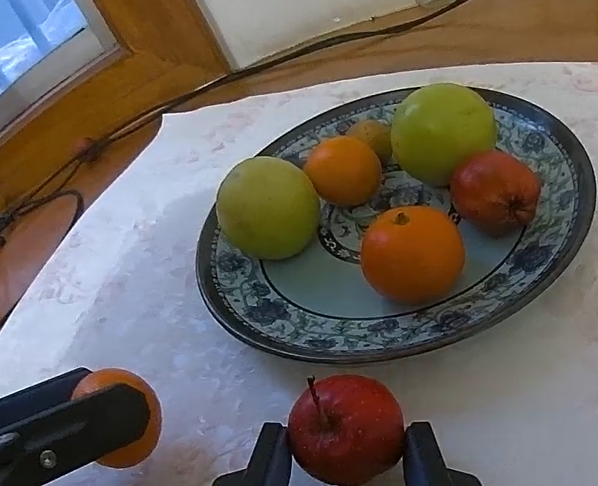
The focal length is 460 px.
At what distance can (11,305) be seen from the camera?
33.1 centimetres

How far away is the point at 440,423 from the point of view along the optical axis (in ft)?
0.41

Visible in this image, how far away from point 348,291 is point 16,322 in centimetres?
25.9

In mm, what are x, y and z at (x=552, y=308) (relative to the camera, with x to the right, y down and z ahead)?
(85, 20, 138)

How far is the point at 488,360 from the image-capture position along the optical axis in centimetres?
13.5

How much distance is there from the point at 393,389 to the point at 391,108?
16.5 cm

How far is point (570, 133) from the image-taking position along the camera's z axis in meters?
0.17

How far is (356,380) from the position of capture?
112mm

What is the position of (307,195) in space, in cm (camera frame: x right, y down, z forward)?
(0.3, -1.9, 18.6)

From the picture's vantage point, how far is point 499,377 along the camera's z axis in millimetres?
129

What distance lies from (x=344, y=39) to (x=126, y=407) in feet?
1.31

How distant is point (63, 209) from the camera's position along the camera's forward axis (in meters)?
0.43

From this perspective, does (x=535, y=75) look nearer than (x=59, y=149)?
Yes

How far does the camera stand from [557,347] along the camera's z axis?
12.7cm

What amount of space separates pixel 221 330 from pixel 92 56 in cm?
53.1

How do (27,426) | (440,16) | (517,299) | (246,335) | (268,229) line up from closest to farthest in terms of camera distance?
(27,426) < (517,299) < (246,335) < (268,229) < (440,16)

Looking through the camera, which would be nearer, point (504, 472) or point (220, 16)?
point (504, 472)

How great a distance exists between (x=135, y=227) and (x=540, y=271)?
0.825ft

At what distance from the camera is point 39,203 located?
19.39 inches

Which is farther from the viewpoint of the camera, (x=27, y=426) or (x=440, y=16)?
(x=440, y=16)

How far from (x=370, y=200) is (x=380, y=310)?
6.6cm

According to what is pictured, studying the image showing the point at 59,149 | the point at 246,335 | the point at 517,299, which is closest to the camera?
the point at 517,299

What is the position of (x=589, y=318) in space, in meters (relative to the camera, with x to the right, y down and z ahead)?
(0.096, 0.022, 0.128)
